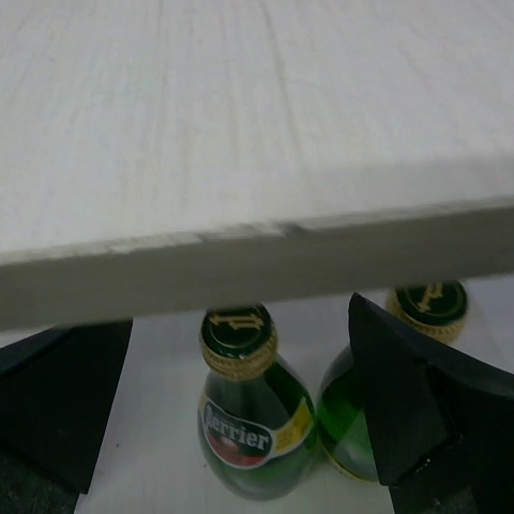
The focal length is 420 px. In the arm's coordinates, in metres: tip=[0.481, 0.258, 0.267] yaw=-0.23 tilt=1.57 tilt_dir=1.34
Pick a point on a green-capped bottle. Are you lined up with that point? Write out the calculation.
Green-capped bottle: at (257, 431)
Going straight down, the gripper lands at: (237, 307)
Offset right in the image ≈ 0.001 m
Offset up in the image ≈ -0.025 m
Image right, in the arm's axes = (cos(yaw), sin(yaw)) = (cos(-0.23), sin(-0.23)) = (0.974, -0.228)
Image up, in the arm's axes = (-sin(yaw), cos(yaw)) = (0.228, 0.974)
Move = offset right × image right + offset up × image up = 0.001 × (0.974, -0.228) + (-0.025) × (0.228, 0.974) = (-0.005, -0.025) m
Goal = tip + move = (0.481, 0.258) + (-0.005, -0.025) = (0.476, 0.233) m
Length of the move = √((-0.005)² + (-0.025)²) = 0.025 m
Lined up (within 0.02 m)? 0.025 ≥ 0.02, so no
